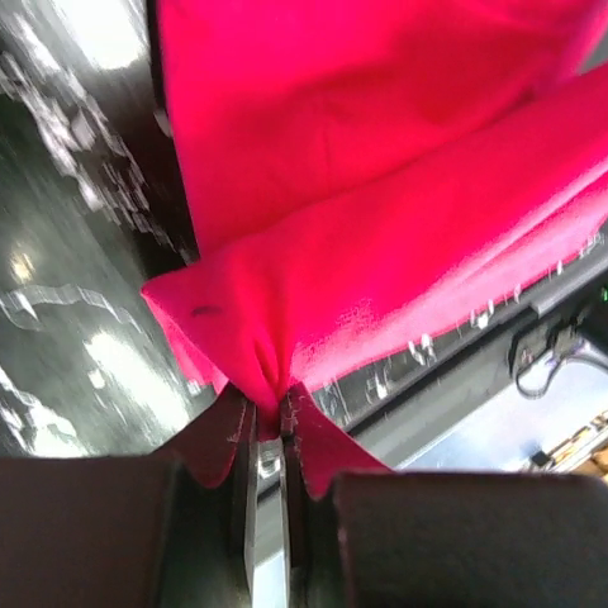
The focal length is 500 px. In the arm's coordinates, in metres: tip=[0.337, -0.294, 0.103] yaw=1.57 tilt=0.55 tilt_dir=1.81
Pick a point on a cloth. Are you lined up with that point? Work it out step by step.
Cloth: pixel (346, 170)
Where the gripper would land: (166, 233)
Gap right in the picture: about 0.066 m
Gap up in the picture: about 0.024 m
Picture right, in the arm's axes = (cos(yaw), sin(yaw)) = (cos(1.57), sin(1.57)) = (0.001, 1.000)
Picture up, in the arm's axes = (-sin(yaw), cos(yaw)) = (-1.000, 0.001)
Move = gap right * picture right + gap up * picture up = 0.066 * (0.001, 1.000) + 0.024 * (-1.000, 0.001) = (-0.024, 0.066) m
New position = tip + move = (0.337, -0.294) + (-0.024, 0.066) = (0.313, -0.228) m
Length of the move = sqrt((-0.024)^2 + 0.066^2) = 0.070 m
Lined up (within 0.02 m)? 0.070 >= 0.02, so no
